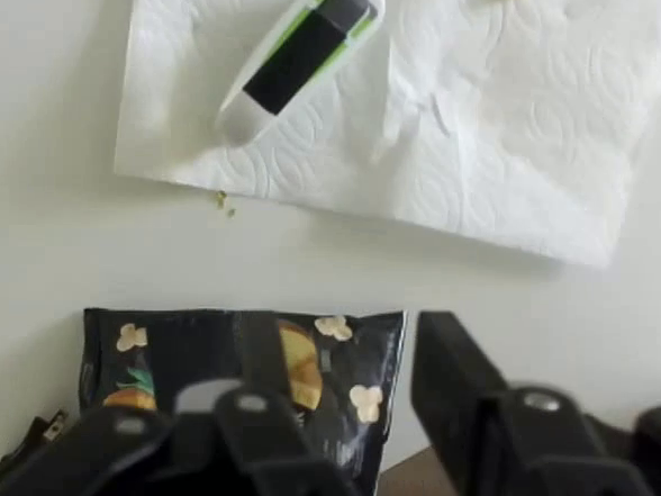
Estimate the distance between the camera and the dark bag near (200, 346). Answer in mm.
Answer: 432mm from the camera.
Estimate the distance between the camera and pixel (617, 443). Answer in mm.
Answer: 139mm from the camera.
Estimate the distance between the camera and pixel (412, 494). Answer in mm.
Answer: 477mm from the camera.
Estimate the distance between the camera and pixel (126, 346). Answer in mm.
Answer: 425mm from the camera.
